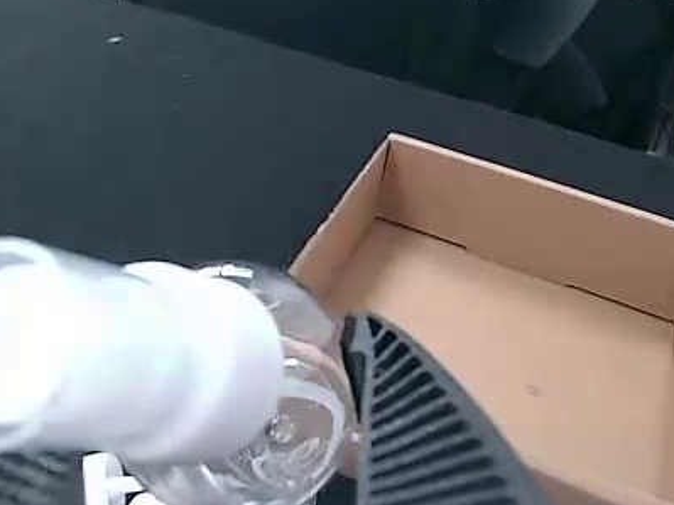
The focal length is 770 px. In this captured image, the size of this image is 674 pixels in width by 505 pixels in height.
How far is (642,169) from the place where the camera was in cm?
47.0

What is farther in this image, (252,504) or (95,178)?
(95,178)

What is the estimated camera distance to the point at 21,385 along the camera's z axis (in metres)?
0.071

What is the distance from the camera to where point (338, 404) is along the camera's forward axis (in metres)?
0.120

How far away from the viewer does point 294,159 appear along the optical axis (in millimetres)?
447

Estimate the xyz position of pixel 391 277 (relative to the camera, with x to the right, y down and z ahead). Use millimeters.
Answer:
(27, 12, 386)

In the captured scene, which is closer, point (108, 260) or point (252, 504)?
point (252, 504)

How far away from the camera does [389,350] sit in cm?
11.5

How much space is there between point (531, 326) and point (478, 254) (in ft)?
0.164

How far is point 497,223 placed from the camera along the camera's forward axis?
15.39 inches

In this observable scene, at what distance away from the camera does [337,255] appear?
1.215ft

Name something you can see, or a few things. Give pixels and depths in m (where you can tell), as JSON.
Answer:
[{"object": "box", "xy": [551, 311], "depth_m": 0.380}, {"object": "bottle", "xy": [272, 419]}]

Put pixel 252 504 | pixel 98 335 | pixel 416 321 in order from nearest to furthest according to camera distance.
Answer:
pixel 98 335
pixel 252 504
pixel 416 321

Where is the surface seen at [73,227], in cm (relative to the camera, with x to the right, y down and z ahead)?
(-13.6, -1.3, 38.5)

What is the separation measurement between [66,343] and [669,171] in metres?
0.460

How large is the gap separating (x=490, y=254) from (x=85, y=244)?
20.6 cm

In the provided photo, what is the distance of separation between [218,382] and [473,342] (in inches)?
11.09

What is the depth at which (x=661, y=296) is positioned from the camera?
376mm
